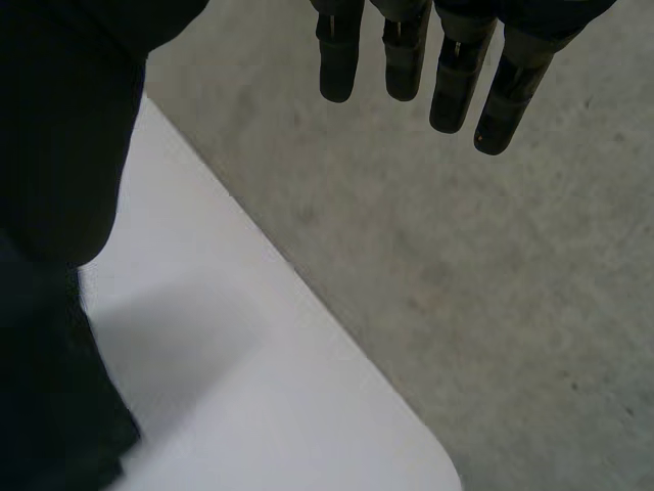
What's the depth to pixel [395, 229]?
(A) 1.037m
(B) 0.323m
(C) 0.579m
(C)
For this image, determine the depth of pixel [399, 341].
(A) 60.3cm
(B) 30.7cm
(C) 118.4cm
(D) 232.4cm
(A)
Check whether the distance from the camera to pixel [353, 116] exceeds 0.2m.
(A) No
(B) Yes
(B)
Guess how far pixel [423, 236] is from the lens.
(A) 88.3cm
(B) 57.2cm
(B)
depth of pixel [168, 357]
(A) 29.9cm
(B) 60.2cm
(A)
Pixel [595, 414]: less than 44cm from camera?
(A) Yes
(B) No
(B)
